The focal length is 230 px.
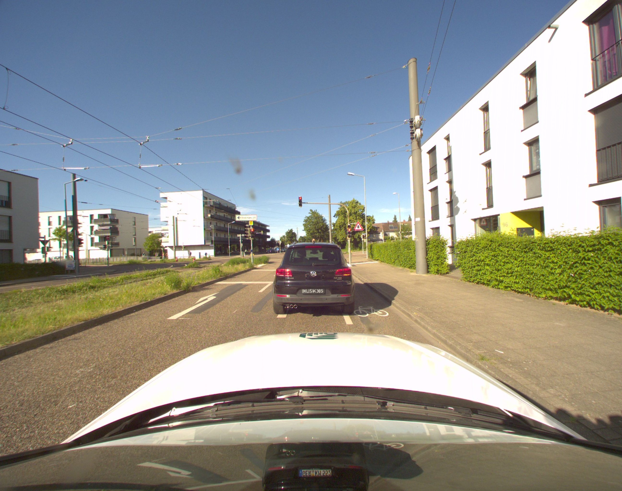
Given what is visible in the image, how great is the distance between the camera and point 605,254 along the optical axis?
4.19 metres

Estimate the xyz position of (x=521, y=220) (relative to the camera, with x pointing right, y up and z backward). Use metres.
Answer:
(9.18, 1.03, -10.35)

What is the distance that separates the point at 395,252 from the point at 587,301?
33.9 ft

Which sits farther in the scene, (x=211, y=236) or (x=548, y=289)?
(x=211, y=236)

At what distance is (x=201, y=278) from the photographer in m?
10.7

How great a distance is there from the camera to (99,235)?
5812 cm

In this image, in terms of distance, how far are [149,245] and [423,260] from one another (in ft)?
220

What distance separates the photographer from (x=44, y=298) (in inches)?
322

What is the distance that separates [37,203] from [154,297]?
1061 inches

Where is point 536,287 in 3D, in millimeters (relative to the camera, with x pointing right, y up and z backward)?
(5392, -1035, -5683)

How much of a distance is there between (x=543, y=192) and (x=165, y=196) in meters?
67.1

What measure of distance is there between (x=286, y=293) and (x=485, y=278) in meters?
6.47

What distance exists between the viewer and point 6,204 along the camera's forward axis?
19.9m

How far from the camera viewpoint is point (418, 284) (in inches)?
320

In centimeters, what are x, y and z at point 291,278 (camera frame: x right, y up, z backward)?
(-49, -71, -482)

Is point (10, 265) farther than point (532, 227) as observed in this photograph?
Yes

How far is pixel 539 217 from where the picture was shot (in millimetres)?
10349

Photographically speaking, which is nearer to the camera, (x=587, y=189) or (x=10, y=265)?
(x=587, y=189)

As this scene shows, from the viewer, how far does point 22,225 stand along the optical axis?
20814 millimetres

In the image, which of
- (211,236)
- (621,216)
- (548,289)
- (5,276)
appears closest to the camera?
(548,289)

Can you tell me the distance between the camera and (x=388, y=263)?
56.1 feet

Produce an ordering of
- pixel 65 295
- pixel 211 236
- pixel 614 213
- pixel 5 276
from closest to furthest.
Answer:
pixel 614 213 → pixel 65 295 → pixel 5 276 → pixel 211 236

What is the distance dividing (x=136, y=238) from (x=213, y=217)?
90.1 ft
